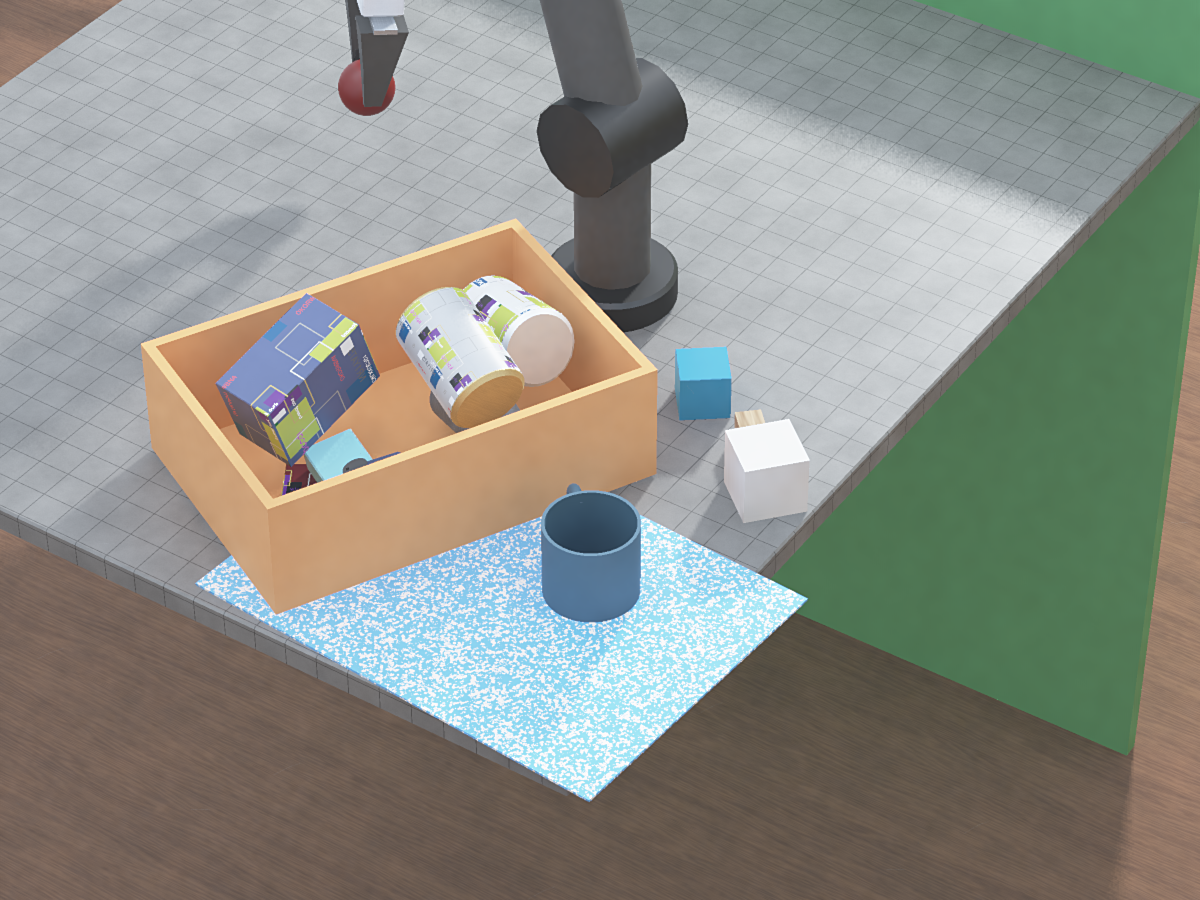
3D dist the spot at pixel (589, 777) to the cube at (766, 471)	36cm.
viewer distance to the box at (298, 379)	313cm.
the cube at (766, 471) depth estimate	317cm.
